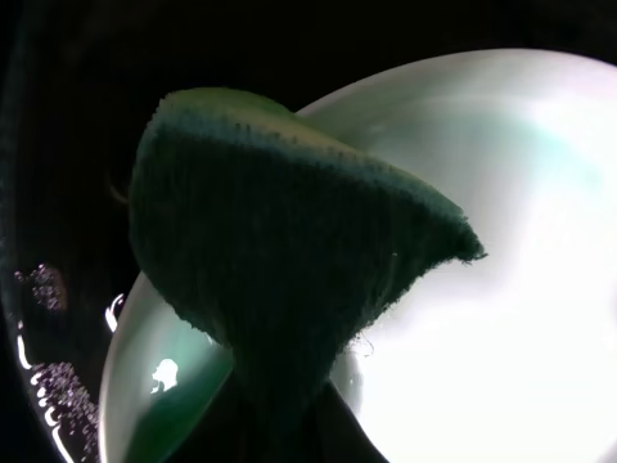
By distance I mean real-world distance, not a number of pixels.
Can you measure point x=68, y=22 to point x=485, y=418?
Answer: 0.163 m
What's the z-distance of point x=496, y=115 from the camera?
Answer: 0.112 m
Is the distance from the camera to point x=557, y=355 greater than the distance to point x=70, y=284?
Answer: Yes
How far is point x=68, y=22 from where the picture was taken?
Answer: 0.086 m
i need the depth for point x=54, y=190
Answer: 0.095 m
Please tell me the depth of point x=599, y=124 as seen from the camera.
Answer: 0.118 m
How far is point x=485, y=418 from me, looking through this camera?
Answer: 0.141 m
